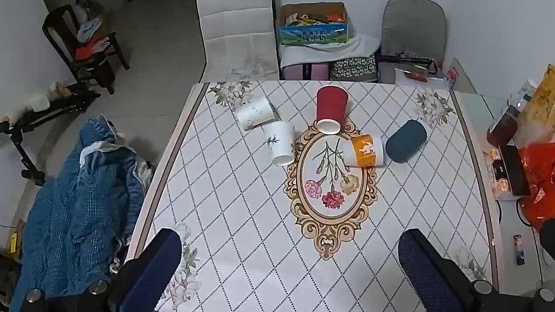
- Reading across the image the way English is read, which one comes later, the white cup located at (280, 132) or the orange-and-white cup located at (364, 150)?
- The orange-and-white cup.
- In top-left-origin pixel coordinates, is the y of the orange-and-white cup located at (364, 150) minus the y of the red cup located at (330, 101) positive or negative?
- Positive.
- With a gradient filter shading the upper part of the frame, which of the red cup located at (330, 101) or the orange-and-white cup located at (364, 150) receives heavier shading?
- The red cup.
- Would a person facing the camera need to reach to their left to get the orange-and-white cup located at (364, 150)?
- Yes.
